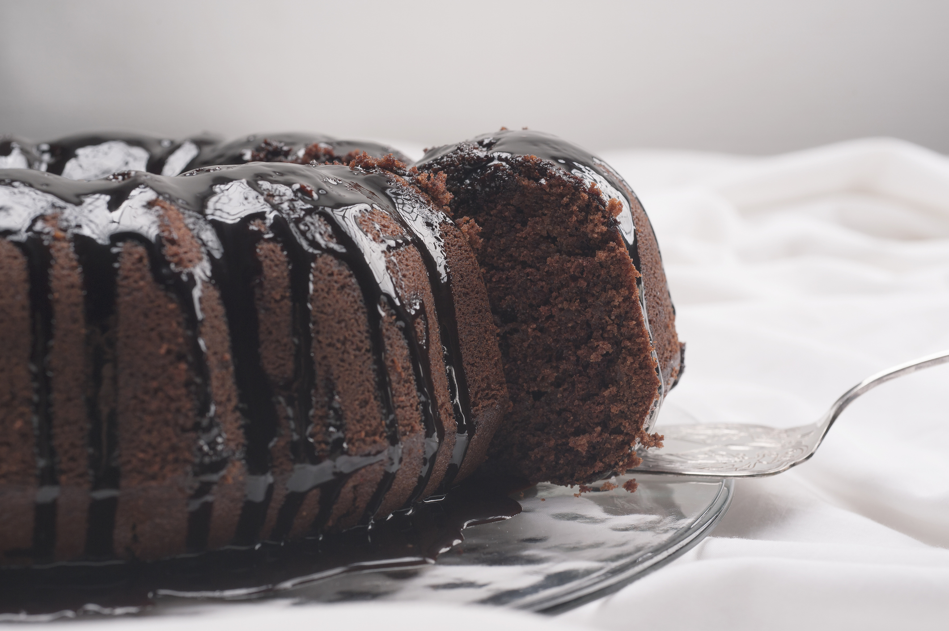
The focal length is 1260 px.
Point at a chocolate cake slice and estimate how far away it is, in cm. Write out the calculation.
Pixel: (564, 301)
Edge pixels: (524, 130), (607, 472)
Size in the image = √((607 - 524)² + (472 - 130)²) = 352 px
Actual size ≈ 8.5 cm
Depth = focal length × actual size / size in the image = 1260 × 8.5 / 352 = 30.4 cm
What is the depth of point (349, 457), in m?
0.266
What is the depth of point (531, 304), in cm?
30.7
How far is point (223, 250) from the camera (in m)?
0.260
